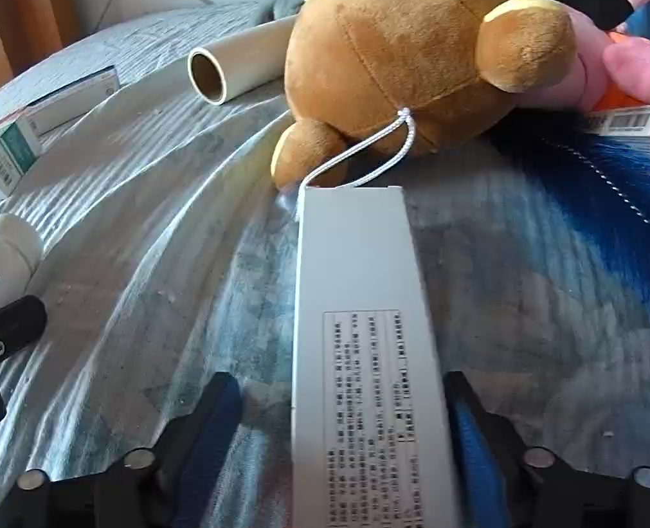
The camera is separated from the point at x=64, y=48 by 502 mm.
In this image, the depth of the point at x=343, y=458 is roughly 87 mm.
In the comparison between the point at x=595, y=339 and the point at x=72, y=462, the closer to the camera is the point at x=72, y=462.
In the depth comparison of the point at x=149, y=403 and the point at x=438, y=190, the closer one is the point at x=149, y=403.
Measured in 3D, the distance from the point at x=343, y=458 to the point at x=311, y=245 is 69 mm.
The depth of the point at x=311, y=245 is 130 mm.
